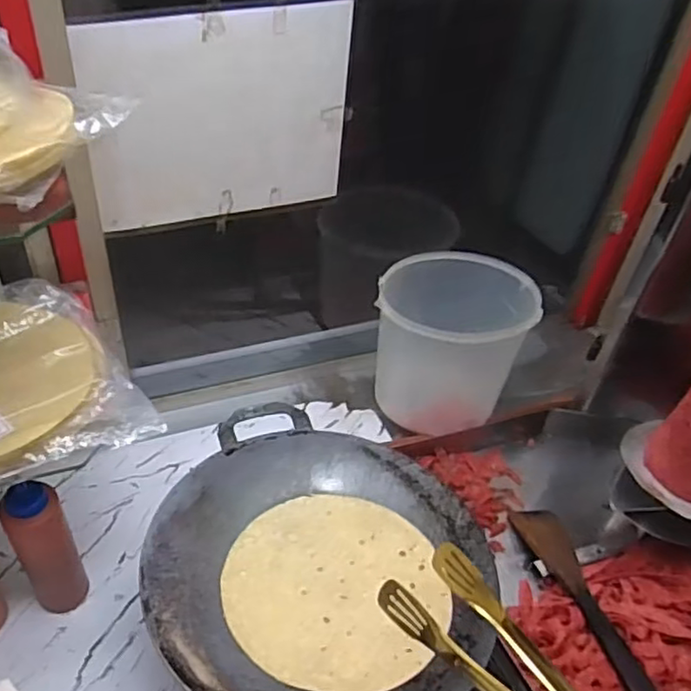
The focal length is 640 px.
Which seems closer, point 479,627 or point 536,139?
point 479,627

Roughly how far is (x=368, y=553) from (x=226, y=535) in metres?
0.144

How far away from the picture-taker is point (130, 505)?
31.71 inches

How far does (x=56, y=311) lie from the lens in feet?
2.068

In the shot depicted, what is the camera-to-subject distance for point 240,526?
2.090 feet

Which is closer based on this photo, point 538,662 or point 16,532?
point 538,662

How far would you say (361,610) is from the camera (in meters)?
0.580

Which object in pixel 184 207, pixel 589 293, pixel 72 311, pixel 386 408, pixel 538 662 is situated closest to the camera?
pixel 538 662

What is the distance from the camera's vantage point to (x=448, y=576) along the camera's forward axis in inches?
21.23

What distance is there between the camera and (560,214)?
116.6cm

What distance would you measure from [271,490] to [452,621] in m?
0.223

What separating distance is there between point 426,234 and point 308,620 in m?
0.631

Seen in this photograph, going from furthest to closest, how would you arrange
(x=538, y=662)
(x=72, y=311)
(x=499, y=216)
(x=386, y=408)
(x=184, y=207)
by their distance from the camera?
(x=499, y=216) → (x=386, y=408) → (x=184, y=207) → (x=72, y=311) → (x=538, y=662)

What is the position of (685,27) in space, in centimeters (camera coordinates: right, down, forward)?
(38.5, -36.1, 88.6)

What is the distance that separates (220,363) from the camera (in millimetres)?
1023

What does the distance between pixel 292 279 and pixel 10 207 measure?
82.4cm

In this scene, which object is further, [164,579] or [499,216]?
[499,216]

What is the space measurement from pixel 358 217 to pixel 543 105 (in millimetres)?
366

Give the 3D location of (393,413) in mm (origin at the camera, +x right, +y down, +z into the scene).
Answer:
(64, 108, 968)

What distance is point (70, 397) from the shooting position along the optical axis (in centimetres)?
52.8

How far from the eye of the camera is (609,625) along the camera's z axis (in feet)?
2.107

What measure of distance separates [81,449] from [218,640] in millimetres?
211

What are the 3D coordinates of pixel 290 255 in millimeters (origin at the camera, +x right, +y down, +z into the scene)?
(-112, -157, 1214)
